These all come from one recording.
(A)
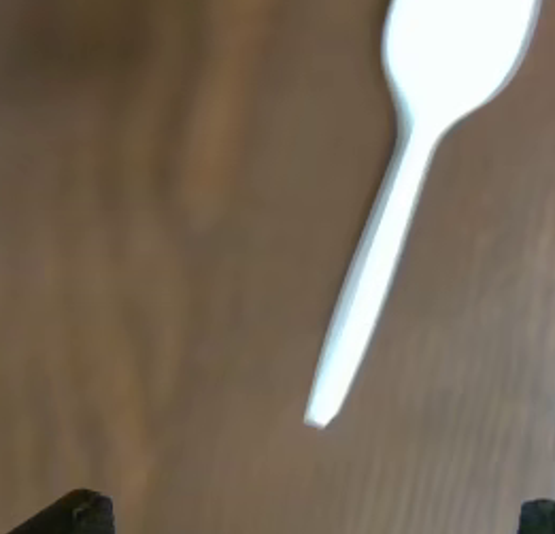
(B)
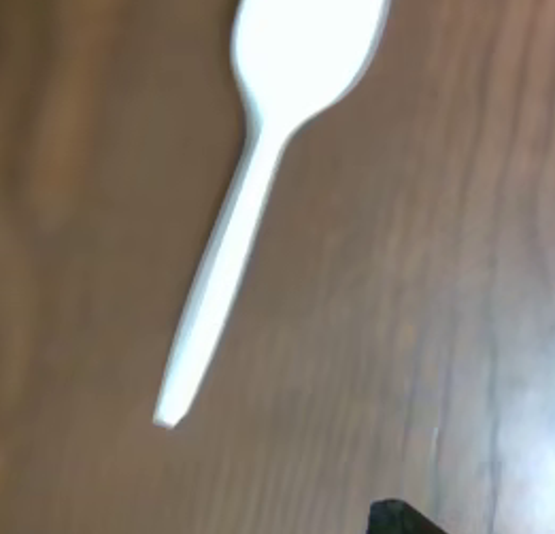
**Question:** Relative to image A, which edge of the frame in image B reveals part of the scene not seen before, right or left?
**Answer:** right

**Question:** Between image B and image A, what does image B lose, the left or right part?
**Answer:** left

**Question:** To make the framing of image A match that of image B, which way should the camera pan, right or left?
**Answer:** right

